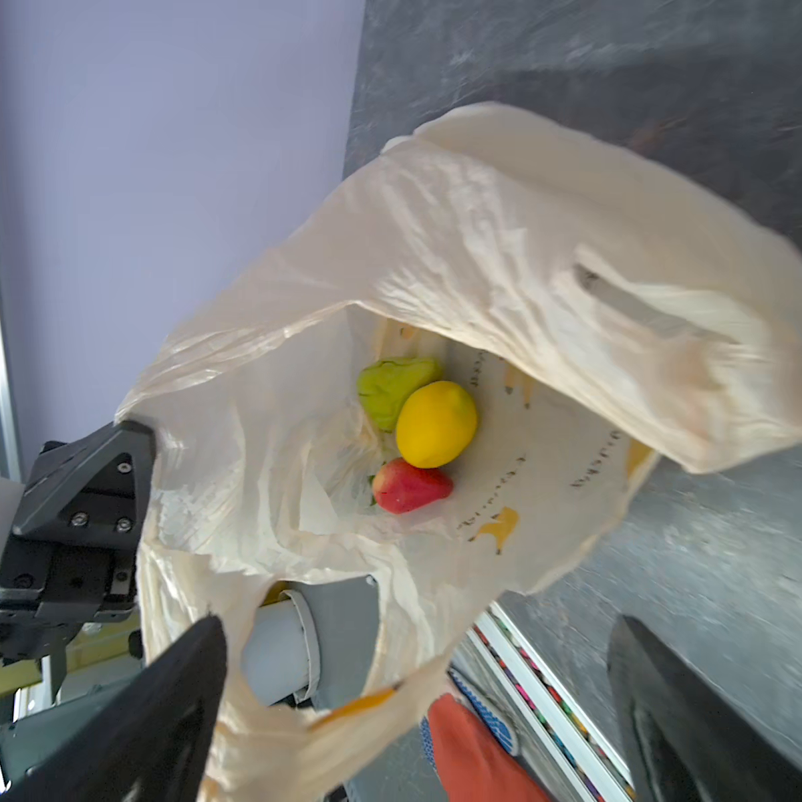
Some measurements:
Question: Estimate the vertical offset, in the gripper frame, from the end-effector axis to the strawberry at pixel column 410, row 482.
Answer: down: 6.5 inches

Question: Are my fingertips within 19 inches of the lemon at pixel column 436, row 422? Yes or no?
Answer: yes

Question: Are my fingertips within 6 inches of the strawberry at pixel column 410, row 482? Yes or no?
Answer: no

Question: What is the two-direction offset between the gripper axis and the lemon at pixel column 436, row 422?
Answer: right: 0.9 inches; down: 4.2 inches

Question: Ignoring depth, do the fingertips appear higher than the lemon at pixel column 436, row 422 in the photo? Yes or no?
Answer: no

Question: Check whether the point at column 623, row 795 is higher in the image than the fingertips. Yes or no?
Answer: no

